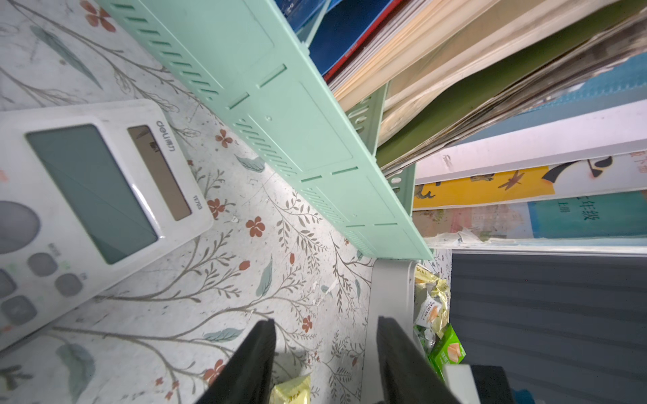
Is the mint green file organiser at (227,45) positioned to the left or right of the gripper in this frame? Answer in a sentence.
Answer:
To grasp the mint green file organiser at (227,45), the jaws have to slide left.
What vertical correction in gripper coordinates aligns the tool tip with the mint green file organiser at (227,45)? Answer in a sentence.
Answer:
For the arm to point straight at the mint green file organiser at (227,45), its up/down shift in the gripper's frame is 0.103 m up.
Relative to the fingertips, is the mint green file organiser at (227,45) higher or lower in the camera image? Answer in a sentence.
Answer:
The mint green file organiser at (227,45) is higher in the camera image.
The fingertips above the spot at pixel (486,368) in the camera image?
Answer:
Yes.
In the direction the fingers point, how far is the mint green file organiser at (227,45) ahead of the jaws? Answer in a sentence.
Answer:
In the gripper's forward direction, the gap from the tips to the mint green file organiser at (227,45) measures 0.080 m.
